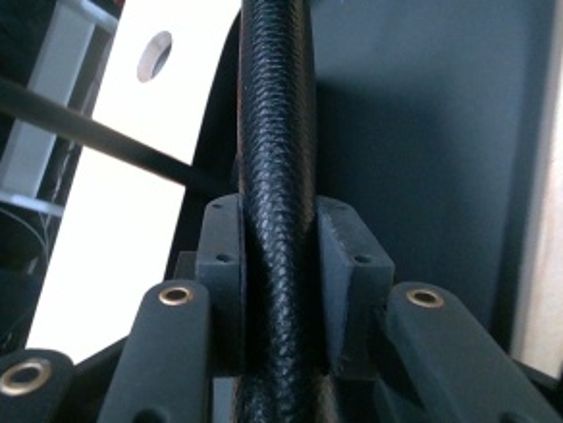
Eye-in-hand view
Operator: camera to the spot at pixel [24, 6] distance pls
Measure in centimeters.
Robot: About 139.0 cm.
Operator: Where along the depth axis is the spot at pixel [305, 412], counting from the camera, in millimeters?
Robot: About 84 mm.
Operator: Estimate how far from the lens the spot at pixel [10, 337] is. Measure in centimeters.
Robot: About 140.6 cm.
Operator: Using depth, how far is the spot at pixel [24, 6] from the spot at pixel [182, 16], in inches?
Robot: About 57.7 in.
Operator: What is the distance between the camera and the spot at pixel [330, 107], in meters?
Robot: About 0.218 m.
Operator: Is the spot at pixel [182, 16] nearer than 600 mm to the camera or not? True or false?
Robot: True.
